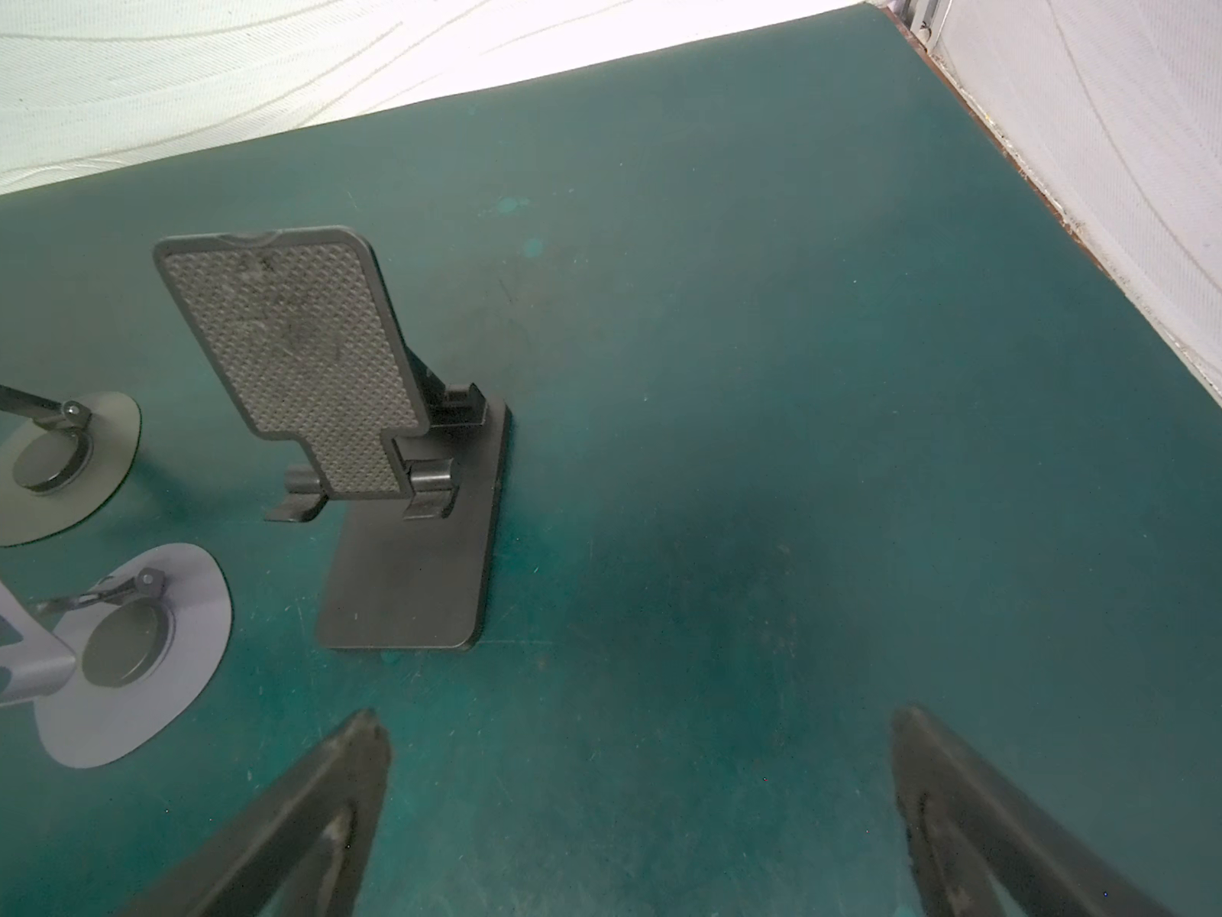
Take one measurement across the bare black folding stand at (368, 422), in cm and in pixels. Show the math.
Real size ≈ 15.5 cm
Edges: (285, 230), (465, 645)
Size in pixels = √((465 − 285)² + (645 − 230)²) = 452 px
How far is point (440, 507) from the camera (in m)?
0.199
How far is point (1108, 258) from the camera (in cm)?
32.3
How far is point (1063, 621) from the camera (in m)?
0.203
